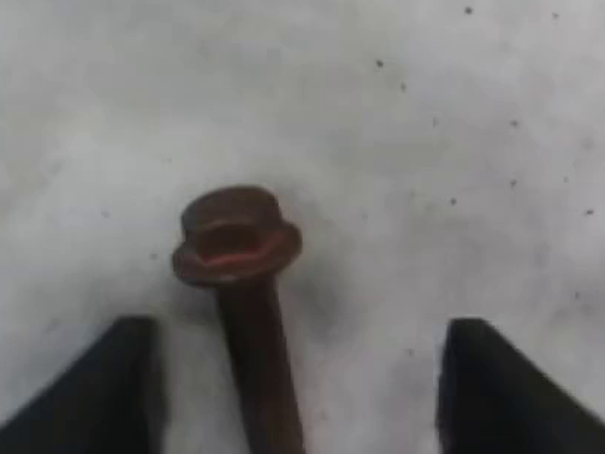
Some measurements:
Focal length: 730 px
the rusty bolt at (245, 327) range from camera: 11.4 cm.
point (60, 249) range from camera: 10.8 cm.
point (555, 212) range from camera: 13.6 cm.
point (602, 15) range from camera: 12.8 cm.
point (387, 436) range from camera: 13.7 cm.
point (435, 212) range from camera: 12.8 cm.
